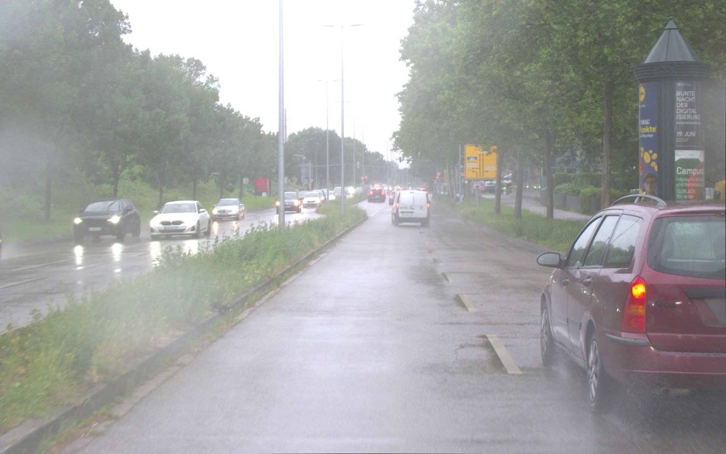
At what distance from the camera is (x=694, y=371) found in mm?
7579

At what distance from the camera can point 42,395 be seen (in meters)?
8.03

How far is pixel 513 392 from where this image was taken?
10.2m

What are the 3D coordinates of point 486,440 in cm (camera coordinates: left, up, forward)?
(-78, -135, 806)

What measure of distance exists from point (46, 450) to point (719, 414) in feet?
12.8

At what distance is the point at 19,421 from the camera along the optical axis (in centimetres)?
755

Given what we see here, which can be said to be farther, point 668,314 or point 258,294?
point 258,294

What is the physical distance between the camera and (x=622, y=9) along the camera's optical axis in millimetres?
33956

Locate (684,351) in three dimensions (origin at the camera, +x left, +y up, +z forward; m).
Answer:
(-1.90, -0.76, 7.62)

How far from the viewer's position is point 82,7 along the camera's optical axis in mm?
60929

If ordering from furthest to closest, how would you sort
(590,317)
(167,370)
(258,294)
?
(258,294)
(167,370)
(590,317)

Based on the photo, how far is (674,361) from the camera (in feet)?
24.9

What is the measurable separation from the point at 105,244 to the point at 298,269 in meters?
28.5

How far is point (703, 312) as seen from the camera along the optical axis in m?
7.65

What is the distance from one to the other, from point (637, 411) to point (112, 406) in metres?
3.57

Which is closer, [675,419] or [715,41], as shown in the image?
[675,419]

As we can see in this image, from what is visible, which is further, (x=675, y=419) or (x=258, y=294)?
(x=258, y=294)

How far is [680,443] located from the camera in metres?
7.71

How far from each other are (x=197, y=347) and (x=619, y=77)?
25442 mm

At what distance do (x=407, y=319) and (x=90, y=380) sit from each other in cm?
739

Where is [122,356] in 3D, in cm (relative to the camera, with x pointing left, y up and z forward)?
(181, -101, 982)

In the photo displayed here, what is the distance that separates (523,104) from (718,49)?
22.6 meters

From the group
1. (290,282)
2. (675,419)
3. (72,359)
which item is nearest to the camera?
(675,419)
